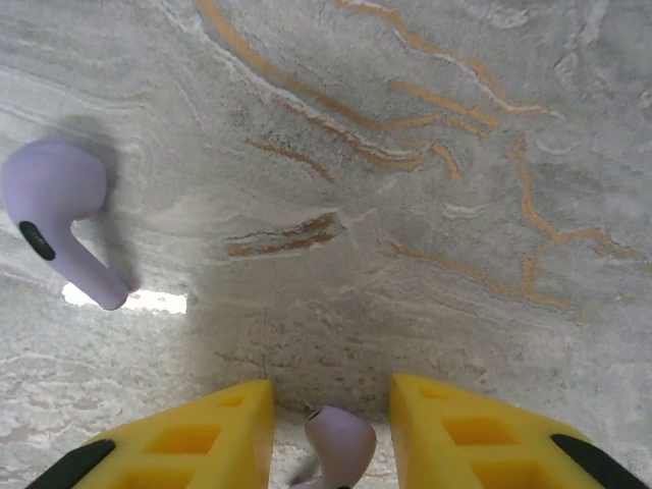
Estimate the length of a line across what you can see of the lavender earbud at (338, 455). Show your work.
True size ~ 1.3 cm
Endpoints: (311, 447), (368, 464)
Apparent size = sqrt((368 - 311)**2 + (464 - 447)**2) = 59 px
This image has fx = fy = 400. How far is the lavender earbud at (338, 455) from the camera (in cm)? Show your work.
Depth = focal length * true size / apparent size = 400 * 1.3 / 59 = 8.8 cm
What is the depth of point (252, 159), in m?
0.077
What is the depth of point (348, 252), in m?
0.083
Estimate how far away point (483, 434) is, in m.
0.072
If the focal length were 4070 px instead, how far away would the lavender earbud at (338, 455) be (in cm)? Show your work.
Depth = focal length * true size / apparent size = 4070 * 1.3 / 59 = 89.7 cm
